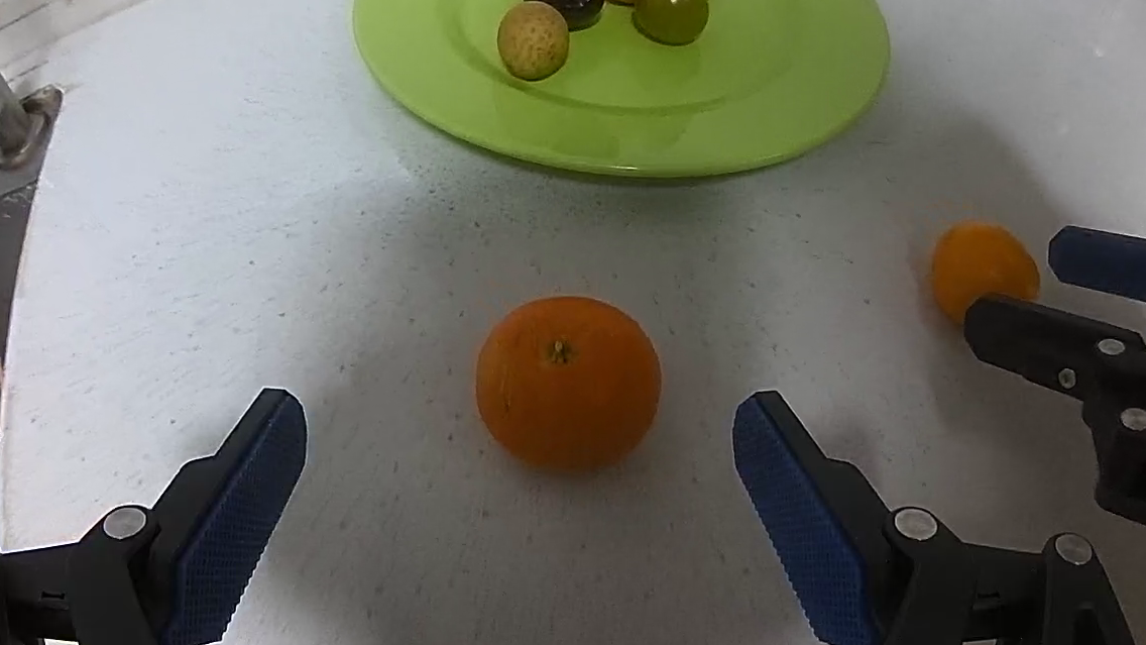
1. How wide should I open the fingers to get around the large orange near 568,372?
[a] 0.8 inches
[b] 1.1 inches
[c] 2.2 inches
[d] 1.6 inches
d
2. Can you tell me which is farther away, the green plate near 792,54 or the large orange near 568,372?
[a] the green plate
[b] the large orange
a
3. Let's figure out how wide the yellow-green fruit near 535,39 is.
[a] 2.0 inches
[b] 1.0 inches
b
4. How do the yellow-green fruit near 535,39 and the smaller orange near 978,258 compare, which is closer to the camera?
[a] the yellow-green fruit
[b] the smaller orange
b
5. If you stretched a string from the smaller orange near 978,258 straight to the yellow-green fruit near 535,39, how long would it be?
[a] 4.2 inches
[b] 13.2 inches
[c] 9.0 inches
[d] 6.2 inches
d
